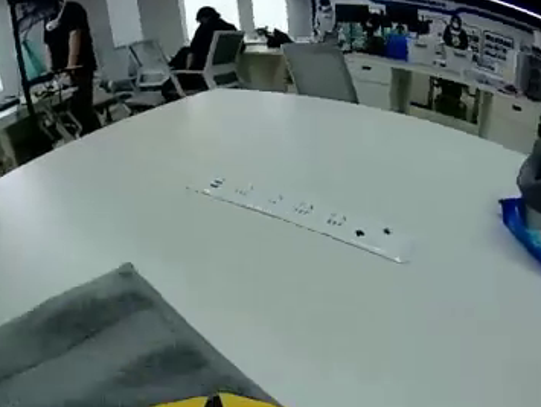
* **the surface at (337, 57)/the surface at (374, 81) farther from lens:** surface at (374, 81)
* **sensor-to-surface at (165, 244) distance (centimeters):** 32
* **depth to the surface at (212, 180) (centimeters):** 44
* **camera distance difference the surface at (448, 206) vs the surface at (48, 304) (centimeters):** 16
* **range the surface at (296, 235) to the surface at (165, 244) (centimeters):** 14
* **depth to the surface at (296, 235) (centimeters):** 33
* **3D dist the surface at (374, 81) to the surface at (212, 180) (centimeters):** 224
